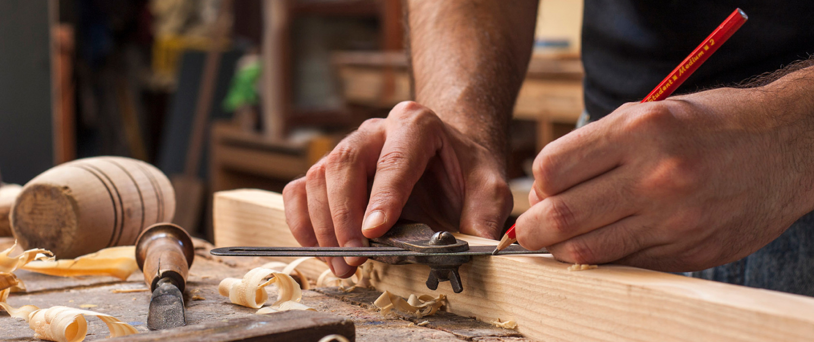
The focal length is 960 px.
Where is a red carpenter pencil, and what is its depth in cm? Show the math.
Location: (672, 79)
Edges: (491, 252), (743, 13)
Size in pixels = √((743 − 491)² + (252 − 13)²) = 347 px
Real size ≈ 25.0 cm
Depth = focal length × real size / size in pixels = 960 × 25.0 / 347 = 69.2 cm
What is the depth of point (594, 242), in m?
0.694
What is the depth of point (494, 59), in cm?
104.7
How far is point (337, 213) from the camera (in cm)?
81.1
